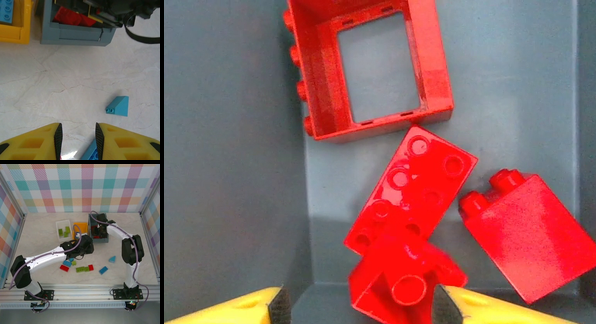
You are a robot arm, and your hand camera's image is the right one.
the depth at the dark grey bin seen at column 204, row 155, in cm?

9.2 centimetres.

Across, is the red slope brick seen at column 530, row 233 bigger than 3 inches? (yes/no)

No.

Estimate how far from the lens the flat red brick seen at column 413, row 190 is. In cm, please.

13.0 centimetres.

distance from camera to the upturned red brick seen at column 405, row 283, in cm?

11.1 centimetres.

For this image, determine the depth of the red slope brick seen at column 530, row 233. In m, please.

0.110 metres.

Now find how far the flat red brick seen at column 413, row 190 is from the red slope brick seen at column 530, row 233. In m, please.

0.046 metres.

